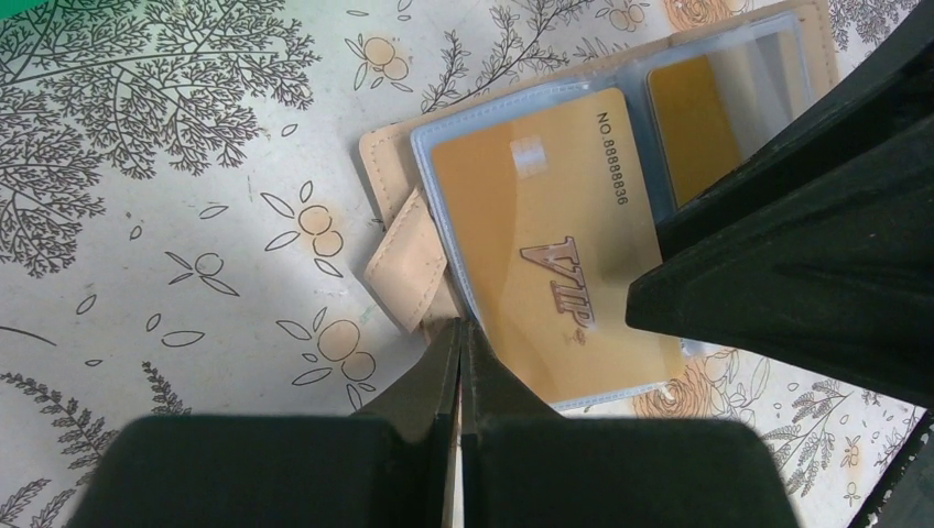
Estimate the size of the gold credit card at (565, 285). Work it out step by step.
Real size ≈ 8.5 cm
Edges: (525, 116), (591, 395)
Apparent size = √((591 - 525)² + (395 - 116)²) = 287 px
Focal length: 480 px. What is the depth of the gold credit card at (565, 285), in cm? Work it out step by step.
Distance = focal length · real size / apparent size = 480 · 8.5 / 287 = 14.2 cm
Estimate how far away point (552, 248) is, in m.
0.14
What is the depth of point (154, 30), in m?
0.13
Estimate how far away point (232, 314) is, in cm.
13.2
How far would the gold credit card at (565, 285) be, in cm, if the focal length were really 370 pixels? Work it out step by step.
Distance = focal length · real size / apparent size = 370 · 8.5 / 287 = 11.0 cm
